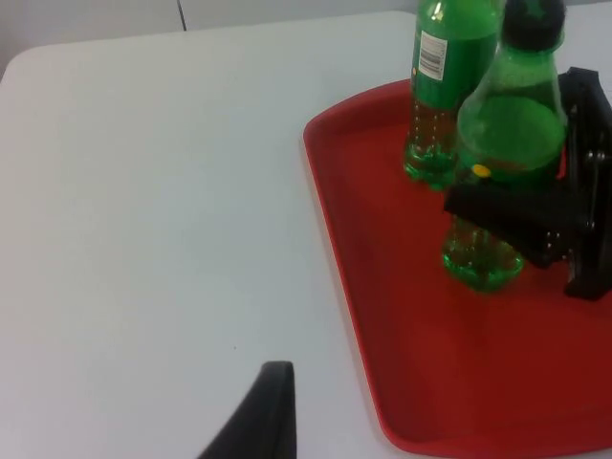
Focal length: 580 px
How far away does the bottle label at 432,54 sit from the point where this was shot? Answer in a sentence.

Looking through the camera, the bottle label at 432,54 is about 43.3 centimetres away.

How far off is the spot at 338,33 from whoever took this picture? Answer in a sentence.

Looking through the camera, the spot at 338,33 is about 71.2 centimetres away.

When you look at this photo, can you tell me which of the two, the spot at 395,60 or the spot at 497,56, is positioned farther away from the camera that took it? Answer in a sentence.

Comparing the spot at 497,56 and the spot at 395,60, the more distant object is the spot at 395,60.

